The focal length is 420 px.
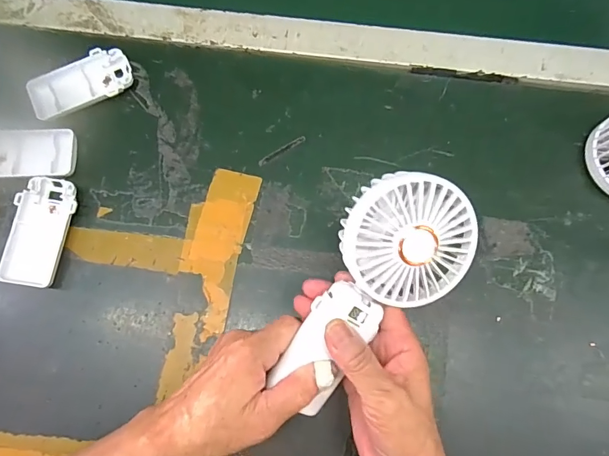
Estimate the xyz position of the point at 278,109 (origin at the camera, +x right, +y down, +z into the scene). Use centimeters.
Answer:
(-2.6, -11.6, 41.0)

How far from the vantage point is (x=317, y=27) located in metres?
0.421

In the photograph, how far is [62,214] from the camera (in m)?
0.373

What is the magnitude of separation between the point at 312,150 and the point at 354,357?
0.682ft

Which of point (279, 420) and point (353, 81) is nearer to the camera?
point (279, 420)

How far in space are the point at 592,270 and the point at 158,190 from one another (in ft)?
1.305

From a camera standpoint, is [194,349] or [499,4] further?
[499,4]

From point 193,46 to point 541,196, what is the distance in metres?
0.367

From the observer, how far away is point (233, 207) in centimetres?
38.4

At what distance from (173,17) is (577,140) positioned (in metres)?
0.414

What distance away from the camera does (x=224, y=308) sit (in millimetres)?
363

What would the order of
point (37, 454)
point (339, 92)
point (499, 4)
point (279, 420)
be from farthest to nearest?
point (499, 4) > point (339, 92) > point (37, 454) > point (279, 420)

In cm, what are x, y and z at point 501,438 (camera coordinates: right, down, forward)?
(16.0, 17.1, 34.1)

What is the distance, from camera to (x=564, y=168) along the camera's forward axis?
0.396m

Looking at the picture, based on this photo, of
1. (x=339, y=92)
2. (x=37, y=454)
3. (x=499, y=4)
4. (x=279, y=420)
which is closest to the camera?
(x=279, y=420)

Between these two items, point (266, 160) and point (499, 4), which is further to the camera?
point (499, 4)

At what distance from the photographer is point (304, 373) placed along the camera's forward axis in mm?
273

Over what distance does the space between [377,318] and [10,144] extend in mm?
359

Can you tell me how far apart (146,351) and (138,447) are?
0.097m

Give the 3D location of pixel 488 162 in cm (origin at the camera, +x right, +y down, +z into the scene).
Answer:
(17.5, -6.2, 39.7)

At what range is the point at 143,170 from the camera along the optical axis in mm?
393

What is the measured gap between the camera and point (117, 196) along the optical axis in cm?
38.6

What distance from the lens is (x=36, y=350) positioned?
0.349 meters
